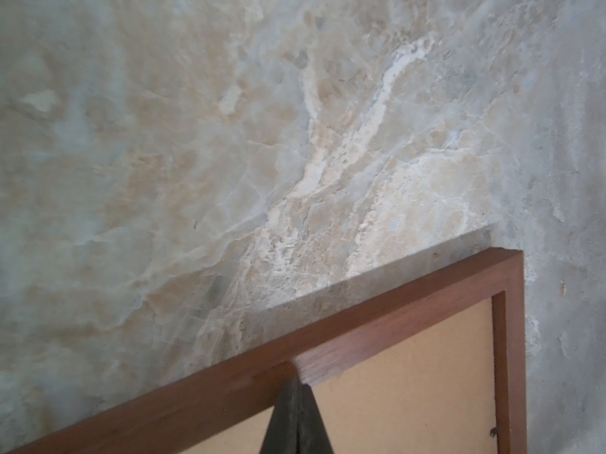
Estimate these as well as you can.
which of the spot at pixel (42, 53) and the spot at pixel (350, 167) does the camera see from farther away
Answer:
the spot at pixel (350, 167)
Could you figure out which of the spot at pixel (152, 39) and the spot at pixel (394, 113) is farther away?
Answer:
the spot at pixel (394, 113)
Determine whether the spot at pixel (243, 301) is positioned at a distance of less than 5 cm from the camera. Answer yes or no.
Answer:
no
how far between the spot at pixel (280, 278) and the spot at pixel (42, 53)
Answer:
9.3 cm
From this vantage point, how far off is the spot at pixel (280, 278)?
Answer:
10.0 cm
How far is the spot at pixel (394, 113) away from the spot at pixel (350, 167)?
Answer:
3.0 cm
